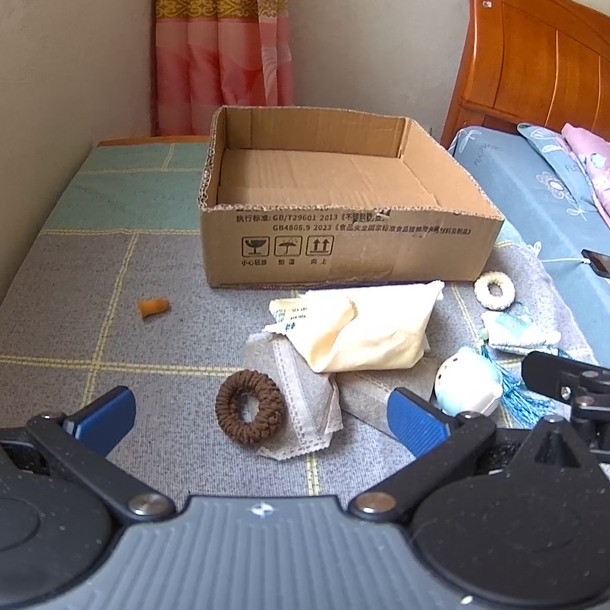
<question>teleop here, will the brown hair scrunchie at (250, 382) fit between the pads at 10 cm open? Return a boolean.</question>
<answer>true</answer>
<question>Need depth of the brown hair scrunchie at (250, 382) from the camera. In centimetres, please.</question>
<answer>Depth: 22.7 cm.</answer>
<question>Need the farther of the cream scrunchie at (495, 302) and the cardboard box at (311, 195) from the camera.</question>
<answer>The cardboard box.</answer>
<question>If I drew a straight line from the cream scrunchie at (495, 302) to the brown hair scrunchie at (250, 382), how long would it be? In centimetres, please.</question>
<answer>They're about 23.7 cm apart.</answer>
